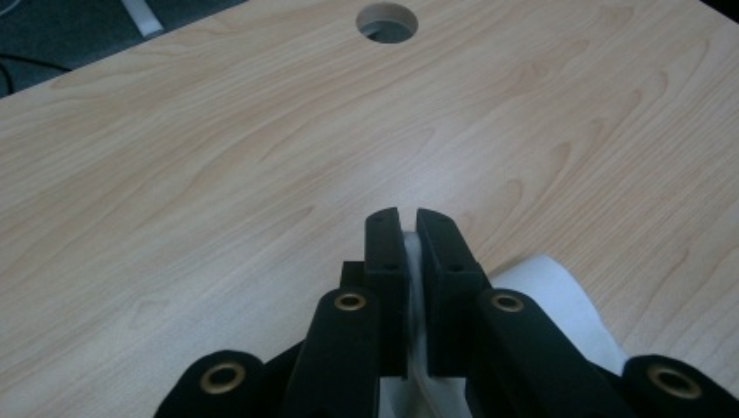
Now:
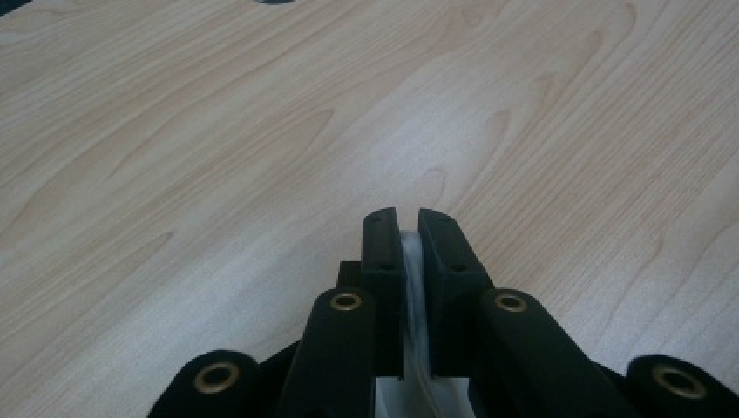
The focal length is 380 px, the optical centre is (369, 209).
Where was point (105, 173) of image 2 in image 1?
[258, 158]
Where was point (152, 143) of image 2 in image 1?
[294, 139]
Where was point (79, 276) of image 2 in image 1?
[241, 232]
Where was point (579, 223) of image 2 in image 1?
[624, 232]
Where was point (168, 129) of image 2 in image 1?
[306, 130]
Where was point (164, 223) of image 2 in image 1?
[306, 200]
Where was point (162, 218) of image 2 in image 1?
[304, 196]
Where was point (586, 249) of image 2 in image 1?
[630, 251]
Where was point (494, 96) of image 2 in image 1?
[558, 131]
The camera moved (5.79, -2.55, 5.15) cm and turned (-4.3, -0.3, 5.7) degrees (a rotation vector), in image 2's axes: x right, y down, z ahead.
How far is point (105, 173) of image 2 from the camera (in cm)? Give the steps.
Same point in image 1: (258, 158)
Lens distortion: small
Corrected for the turn = (258, 158) rotated by (4.3, 0.3, -5.7) degrees = (253, 140)
Disparity in x = 253 - 105 = 148 px
Pixels from centre = 253 - 369 = -116 px
Depth = (focal length * move right - pixels from centre * move ahead) / disparity = (380 * 5.79 - (-116) * 5.15) / 148 = (2200.2 - (-597.4)) / 148 = 2797.6 / 148 = 18.9 cm
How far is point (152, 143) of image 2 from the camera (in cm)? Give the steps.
Same point in image 1: (294, 139)
Lens distortion: small
Corrected for the turn = (294, 139) rotated by (4.3, 0.3, -5.7) degrees = (287, 117)
Disparity in x = 287 - 152 = 135 px
Pixels from centre = 287 - 369 = -82 px
Depth = (focal length * move right - pixels from centre * move ahead) / disparity = (380 * 5.79 - (-82) * 5.15) / 135 = (2200.2 - (-422.3)) / 135 = 2622.5 / 135 = 19.4 cm
